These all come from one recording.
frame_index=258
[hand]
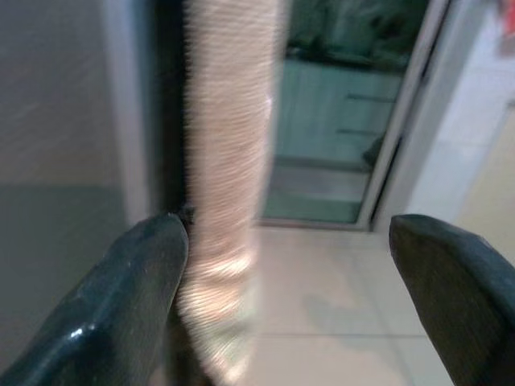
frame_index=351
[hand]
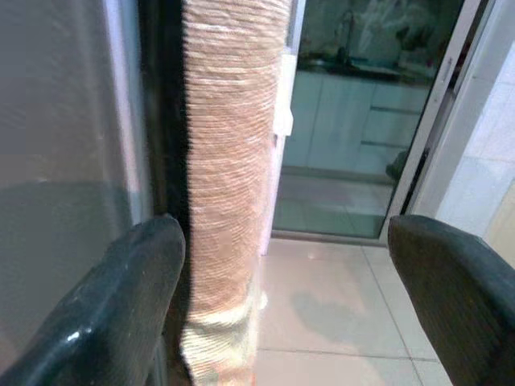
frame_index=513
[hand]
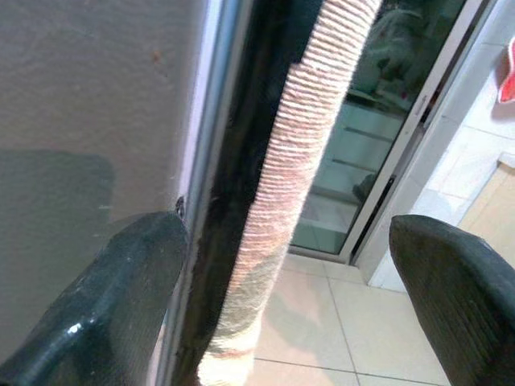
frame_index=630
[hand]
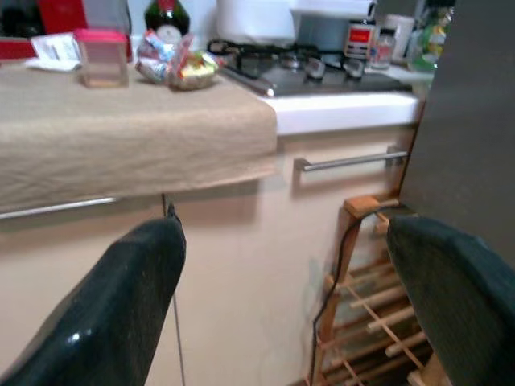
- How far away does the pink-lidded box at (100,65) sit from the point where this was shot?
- 415 millimetres.
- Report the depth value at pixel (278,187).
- 473 millimetres.
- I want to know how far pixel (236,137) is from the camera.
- 371 millimetres.
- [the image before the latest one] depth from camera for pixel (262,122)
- 82 millimetres.
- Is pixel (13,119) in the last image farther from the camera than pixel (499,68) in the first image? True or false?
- False.
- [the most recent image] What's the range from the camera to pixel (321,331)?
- 685 millimetres.
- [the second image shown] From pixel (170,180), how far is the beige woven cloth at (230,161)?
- 19 millimetres.
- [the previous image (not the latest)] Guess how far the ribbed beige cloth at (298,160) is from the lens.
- 88 millimetres.
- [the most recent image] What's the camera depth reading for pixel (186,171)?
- 364 millimetres.
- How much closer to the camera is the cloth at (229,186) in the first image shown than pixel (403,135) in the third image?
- 1090 millimetres.
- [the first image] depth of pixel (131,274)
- 66 millimetres.
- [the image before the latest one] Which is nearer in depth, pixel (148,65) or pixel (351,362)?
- Pixel (148,65).
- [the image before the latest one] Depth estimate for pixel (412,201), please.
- 1208 millimetres.
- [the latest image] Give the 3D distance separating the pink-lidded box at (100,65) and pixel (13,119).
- 147 millimetres.
